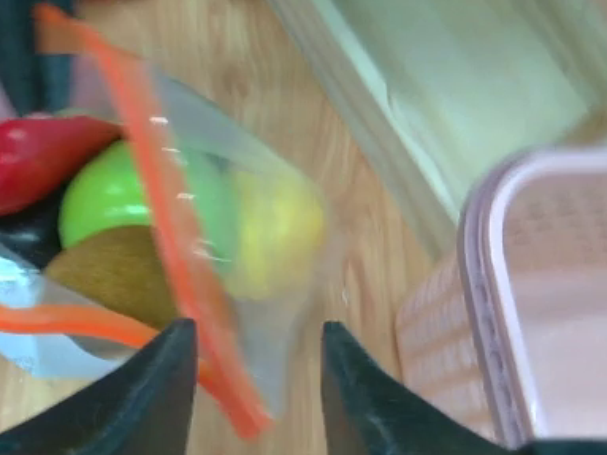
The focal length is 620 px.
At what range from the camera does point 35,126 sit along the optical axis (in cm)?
24.6

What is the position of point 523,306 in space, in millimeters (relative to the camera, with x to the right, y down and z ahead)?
(168, 61, 472)

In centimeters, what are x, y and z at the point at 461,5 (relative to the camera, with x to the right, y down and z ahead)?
(14.3, -20.1, 57.3)

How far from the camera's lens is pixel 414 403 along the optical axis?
95 millimetres

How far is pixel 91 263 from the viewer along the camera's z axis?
222 mm

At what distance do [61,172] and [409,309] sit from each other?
0.239 m

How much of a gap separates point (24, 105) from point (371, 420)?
0.130 m

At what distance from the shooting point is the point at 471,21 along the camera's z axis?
0.569 meters

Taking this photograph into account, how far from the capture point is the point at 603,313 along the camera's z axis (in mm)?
487

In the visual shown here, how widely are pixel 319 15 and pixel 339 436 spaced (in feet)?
1.366

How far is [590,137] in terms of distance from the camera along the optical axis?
0.425m

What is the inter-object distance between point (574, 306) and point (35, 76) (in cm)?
43.9

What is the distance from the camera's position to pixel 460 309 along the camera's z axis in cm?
32.2

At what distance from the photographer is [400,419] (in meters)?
0.087

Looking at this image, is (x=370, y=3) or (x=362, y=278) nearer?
(x=362, y=278)

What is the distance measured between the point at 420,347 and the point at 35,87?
0.940 feet

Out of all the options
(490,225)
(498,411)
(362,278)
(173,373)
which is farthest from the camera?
(362,278)

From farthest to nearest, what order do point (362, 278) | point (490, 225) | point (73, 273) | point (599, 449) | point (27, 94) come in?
point (362, 278), point (490, 225), point (73, 273), point (27, 94), point (599, 449)

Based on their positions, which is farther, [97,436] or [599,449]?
[97,436]

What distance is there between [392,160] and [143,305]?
28.6 cm

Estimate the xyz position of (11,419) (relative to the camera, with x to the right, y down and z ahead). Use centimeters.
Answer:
(-17.7, 11.7, 36.2)

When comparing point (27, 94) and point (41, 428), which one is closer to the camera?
point (41, 428)

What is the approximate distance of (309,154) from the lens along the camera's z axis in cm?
48.1
